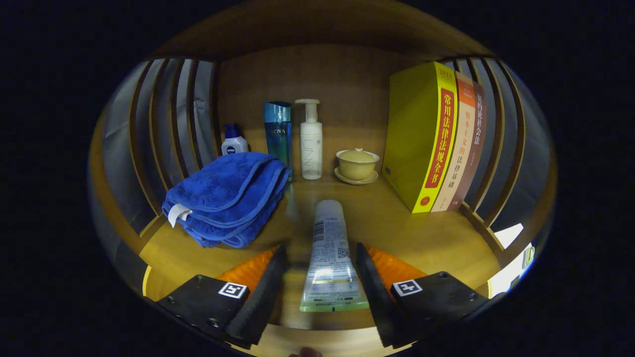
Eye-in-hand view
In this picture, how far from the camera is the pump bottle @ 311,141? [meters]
0.302 meters
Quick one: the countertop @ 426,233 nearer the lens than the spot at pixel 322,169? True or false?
true
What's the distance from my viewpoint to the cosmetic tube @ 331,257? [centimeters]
13.1 centimeters
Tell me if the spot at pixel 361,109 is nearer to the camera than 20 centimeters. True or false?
false
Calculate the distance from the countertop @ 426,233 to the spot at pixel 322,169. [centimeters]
26.6 centimeters
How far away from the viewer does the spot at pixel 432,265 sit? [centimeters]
13.3 centimeters
